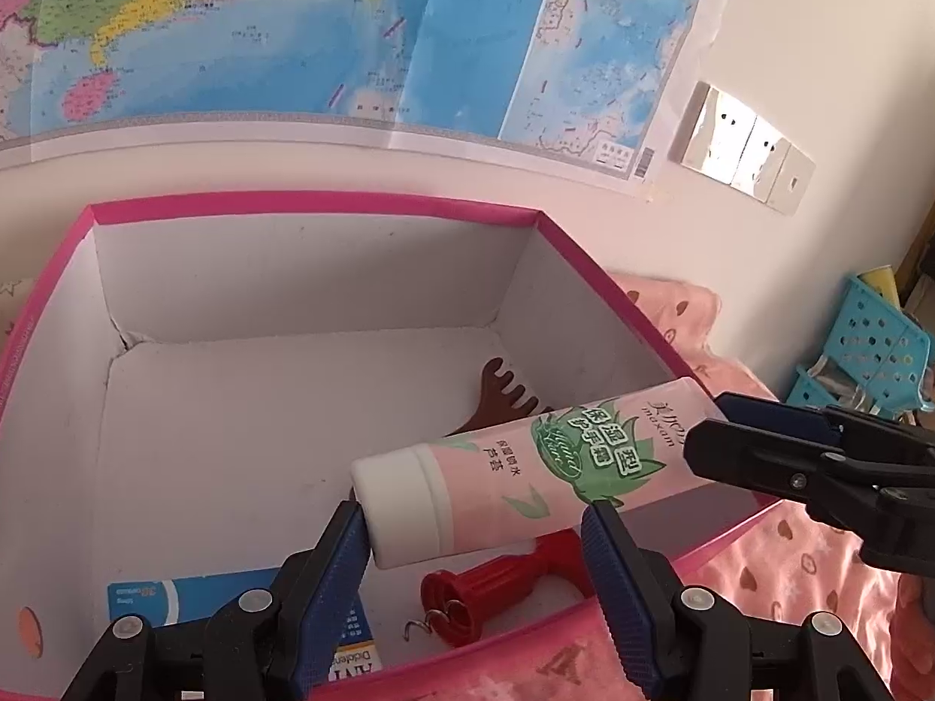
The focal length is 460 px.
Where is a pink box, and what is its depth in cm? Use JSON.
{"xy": [326, 205], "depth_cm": 24.1}
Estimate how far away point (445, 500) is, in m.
0.12
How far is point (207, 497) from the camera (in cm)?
19.8
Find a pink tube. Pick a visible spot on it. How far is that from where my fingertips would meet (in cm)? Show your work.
Where the fingertips would meet: at (476, 509), depth ≈ 13.1 cm
Pink tube: at (537, 472), depth ≈ 13.2 cm
Ahead = object depth - fingertip depth = 13.2 - 13.1 = 0.1 cm
Right of the fingertips ≈ 1.8 cm
Down from the fingertips ≈ -1.1 cm
Distance = √(ahead² + right² + down²) = √(0.1² + 1.8² + (-1.1)²) = 2.1 cm
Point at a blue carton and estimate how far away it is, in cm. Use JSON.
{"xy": [176, 603], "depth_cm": 13.5}
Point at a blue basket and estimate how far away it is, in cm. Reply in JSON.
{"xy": [860, 344], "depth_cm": 63.3}
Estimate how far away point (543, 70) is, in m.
0.26
